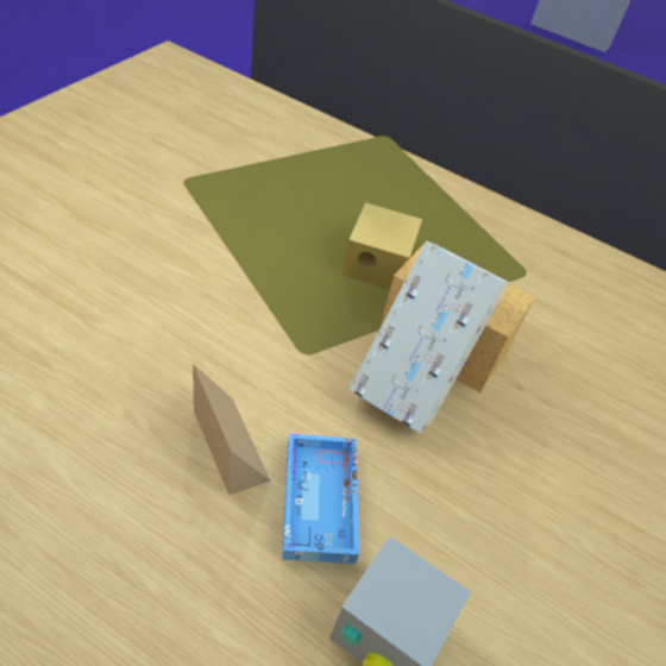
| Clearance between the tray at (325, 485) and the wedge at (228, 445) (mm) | 14 millimeters |
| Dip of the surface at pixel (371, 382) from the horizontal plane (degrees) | 52 deg |
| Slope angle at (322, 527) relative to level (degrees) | 0 deg |
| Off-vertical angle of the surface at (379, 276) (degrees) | 0 deg |
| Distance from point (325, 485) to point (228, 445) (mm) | 112 millimeters |
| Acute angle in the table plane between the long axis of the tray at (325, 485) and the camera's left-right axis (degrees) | 90 deg |
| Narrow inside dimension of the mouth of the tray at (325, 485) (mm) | 54 millimeters |
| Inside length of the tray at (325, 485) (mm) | 105 millimeters |
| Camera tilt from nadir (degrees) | 43 deg |
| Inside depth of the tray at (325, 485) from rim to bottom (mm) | 15 millimeters |
